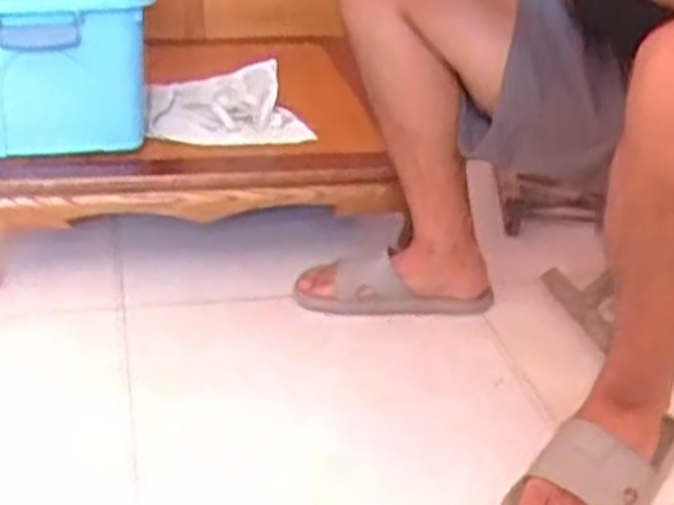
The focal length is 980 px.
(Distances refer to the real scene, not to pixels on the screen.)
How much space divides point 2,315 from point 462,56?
2.436 ft

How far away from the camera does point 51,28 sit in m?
1.312

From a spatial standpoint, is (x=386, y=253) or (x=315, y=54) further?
(x=315, y=54)

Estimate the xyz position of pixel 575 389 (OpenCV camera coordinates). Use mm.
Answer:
(304, 175, 1250)

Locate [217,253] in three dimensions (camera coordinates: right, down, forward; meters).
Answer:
(-0.178, 0.001, 1.453)

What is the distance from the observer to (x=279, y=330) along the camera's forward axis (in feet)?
4.384

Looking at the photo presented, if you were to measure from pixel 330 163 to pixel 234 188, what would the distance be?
0.484 feet

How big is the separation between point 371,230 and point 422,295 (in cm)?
15.2

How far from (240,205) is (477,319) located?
0.378 metres

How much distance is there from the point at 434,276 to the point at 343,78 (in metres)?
0.825

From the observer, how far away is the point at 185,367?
51.49 inches

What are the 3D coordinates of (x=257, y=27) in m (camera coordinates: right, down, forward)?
(-0.181, -0.515, 2.221)

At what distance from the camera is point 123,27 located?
132.9 cm

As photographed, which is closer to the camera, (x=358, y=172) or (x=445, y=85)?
(x=445, y=85)

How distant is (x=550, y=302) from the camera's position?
1412mm

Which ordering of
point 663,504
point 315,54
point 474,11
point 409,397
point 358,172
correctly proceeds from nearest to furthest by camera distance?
point 663,504, point 474,11, point 409,397, point 358,172, point 315,54

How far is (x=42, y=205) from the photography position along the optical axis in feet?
4.456

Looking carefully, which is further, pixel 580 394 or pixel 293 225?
pixel 293 225

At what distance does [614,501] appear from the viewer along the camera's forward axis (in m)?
1.077

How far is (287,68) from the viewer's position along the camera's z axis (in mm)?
2173

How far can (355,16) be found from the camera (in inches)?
48.78

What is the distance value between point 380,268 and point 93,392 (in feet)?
1.423

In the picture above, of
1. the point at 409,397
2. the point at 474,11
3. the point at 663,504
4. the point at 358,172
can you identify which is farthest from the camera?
the point at 358,172
